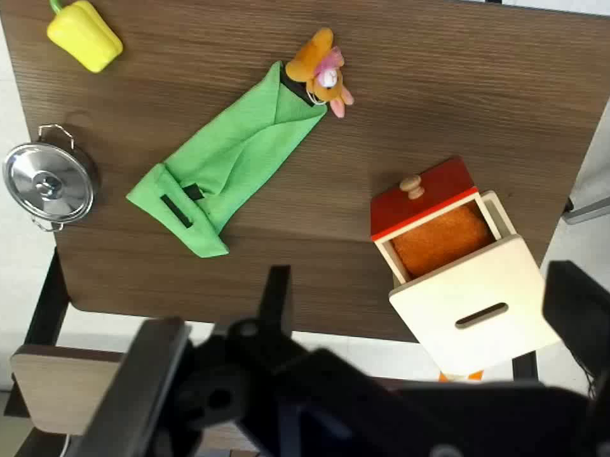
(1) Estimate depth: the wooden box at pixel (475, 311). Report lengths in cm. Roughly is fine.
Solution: 48 centimeters
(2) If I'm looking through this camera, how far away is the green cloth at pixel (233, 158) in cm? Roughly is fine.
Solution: 52 centimeters
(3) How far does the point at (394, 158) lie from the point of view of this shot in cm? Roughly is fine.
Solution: 52 centimeters
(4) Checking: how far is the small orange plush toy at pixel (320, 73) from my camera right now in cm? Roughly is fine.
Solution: 45 centimeters
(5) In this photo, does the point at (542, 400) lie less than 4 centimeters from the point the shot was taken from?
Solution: nope
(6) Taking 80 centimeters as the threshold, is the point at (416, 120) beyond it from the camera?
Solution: nope
